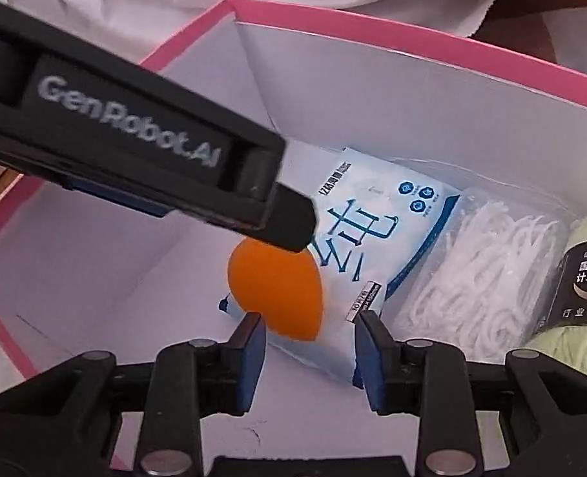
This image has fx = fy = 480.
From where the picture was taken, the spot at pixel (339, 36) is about 22 cm away.
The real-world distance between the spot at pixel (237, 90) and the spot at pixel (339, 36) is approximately 9 cm.
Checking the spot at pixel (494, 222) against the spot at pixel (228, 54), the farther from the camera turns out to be the spot at pixel (228, 54).
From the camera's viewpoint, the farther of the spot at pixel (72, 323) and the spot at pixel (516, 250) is the spot at pixel (72, 323).
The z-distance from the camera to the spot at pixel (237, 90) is 28 cm.
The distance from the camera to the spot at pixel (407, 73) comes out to 21 cm.
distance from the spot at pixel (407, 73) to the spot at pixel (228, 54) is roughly 11 cm
